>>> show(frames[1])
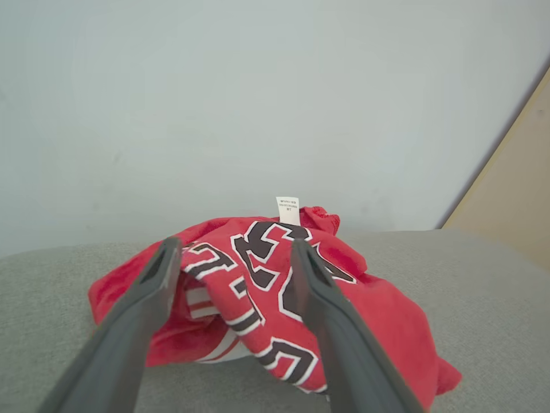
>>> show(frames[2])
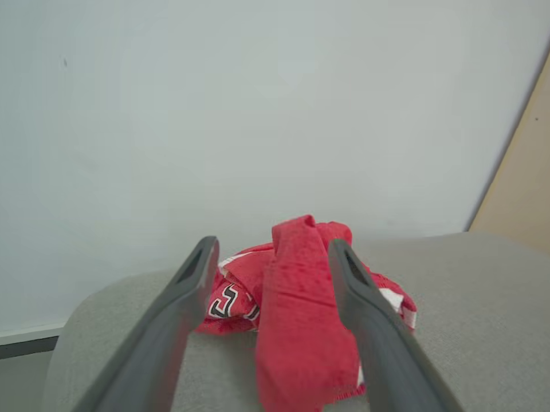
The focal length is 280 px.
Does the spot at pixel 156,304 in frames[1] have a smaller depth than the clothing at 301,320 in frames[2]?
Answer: yes
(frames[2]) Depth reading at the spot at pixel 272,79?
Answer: approximately 588 millimeters
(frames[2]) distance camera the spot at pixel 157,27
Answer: approximately 480 millimeters
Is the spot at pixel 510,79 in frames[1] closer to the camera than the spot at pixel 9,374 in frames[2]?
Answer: no
